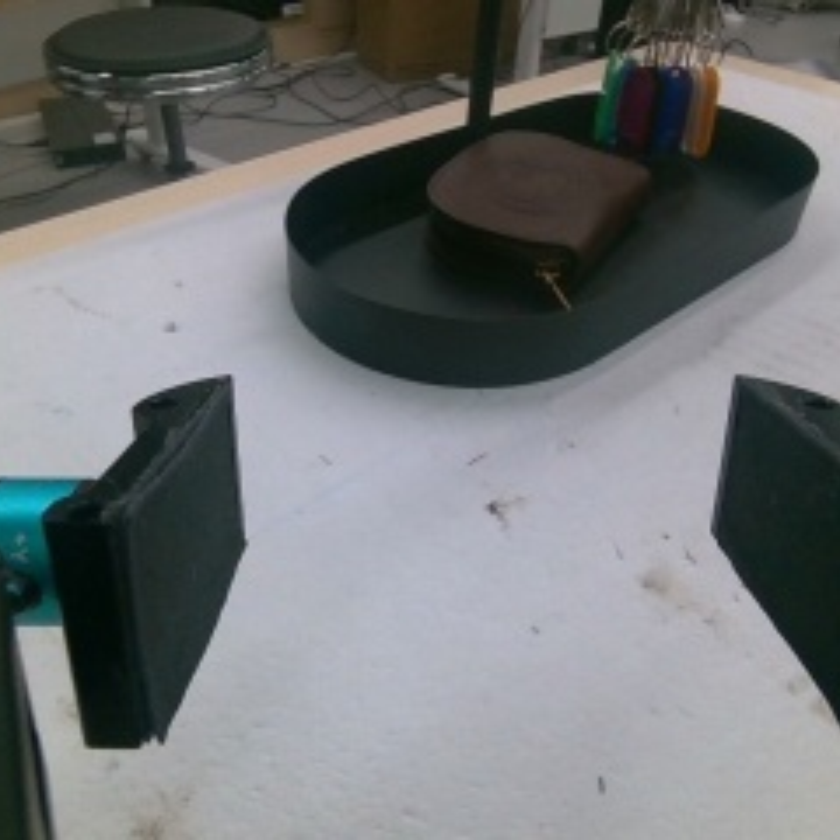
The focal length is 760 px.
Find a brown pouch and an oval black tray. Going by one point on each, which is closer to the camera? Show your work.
Brown pouch: at (540, 197), depth: about 33.7 cm
Oval black tray: at (435, 327), depth: about 26.3 cm
Compare the depths: 26.3 < 33.7
Answer: oval black tray
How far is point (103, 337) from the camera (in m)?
0.30
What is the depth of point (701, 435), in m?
0.26
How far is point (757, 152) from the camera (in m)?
0.42
